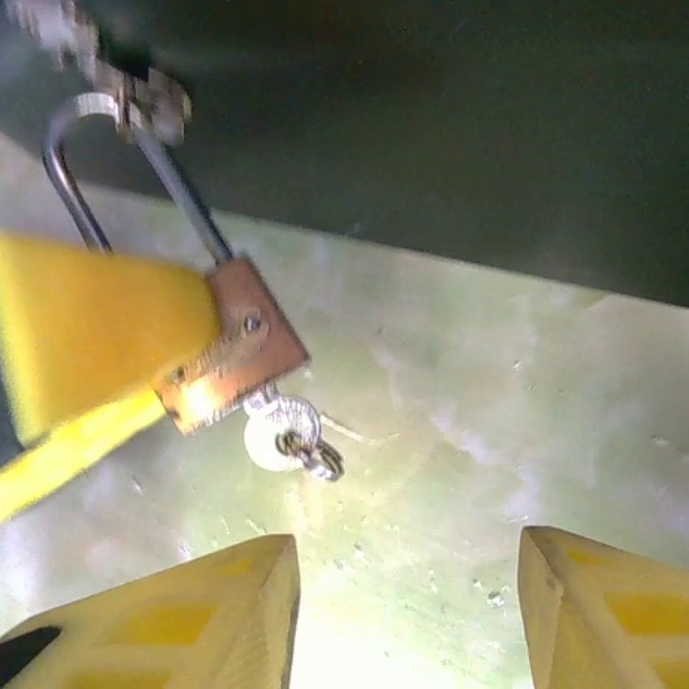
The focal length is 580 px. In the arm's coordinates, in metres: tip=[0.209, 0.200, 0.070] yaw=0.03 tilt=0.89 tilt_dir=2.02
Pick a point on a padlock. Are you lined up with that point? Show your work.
Padlock: pixel (236, 347)
Where the gripper would land if lowered vertically: (513, 553)
Offset right in the picture: about -0.032 m
Offset up in the picture: about 0.039 m
Picture right, in the arm's axes = (cos(yaw), sin(yaw)) = (cos(0.03), sin(0.03)) = (1.000, 0.030)
Picture up, in the arm's axes = (-sin(yaw), cos(yaw)) = (-0.030, 1.000)
Move = offset right * picture right + offset up * picture up = -0.032 * (1.000, 0.030) + 0.039 * (-0.030, 1.000) = (-0.033, 0.038) m
New position = tip + move = (0.209, 0.200) + (-0.033, 0.038) = (0.176, 0.238) m
Length of the move = sqrt((-0.033)^2 + 0.038^2) = 0.050 m
Lined up (within 0.02 m)? 0.050 >= 0.02, so no
